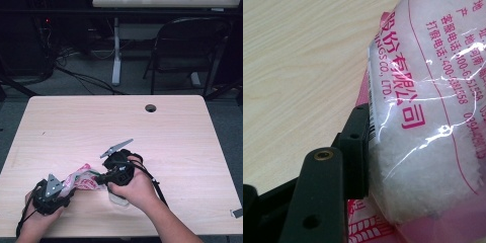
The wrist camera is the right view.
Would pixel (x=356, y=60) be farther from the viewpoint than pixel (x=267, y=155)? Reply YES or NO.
YES
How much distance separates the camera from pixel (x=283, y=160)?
14.0 cm
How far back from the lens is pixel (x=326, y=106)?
15.2 cm
